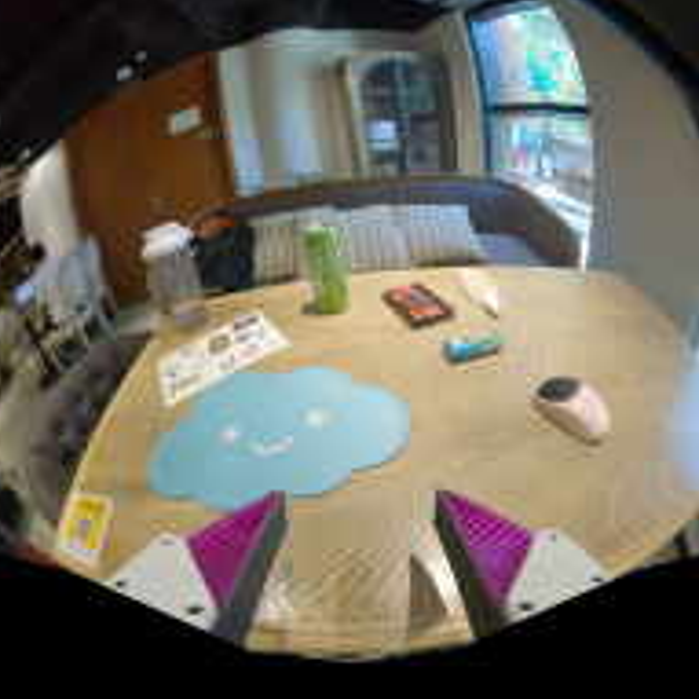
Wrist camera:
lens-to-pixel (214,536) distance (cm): 9.9
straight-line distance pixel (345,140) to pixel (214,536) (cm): 307.8
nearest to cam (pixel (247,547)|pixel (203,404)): pixel (247,547)
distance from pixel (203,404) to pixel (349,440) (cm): 21.9
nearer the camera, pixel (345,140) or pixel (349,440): pixel (349,440)
